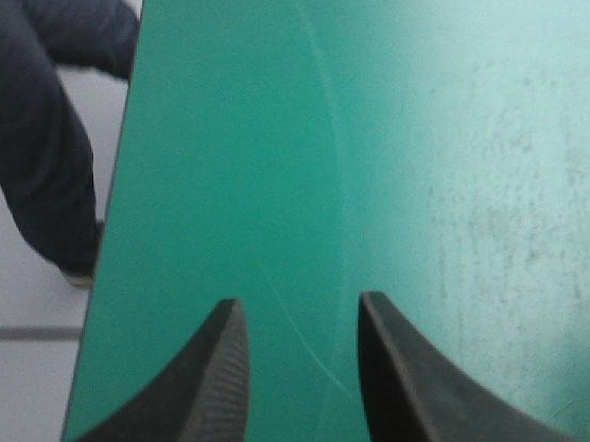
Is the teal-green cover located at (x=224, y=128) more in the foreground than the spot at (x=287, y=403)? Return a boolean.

false

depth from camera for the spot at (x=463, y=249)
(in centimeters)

around 36.6 centimeters

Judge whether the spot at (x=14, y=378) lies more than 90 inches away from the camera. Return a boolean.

false

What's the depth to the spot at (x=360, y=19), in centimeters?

around 44.4 centimeters

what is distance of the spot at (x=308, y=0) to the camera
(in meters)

around 0.464 meters

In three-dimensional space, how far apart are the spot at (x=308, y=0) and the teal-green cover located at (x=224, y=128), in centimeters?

around 14.1 centimeters

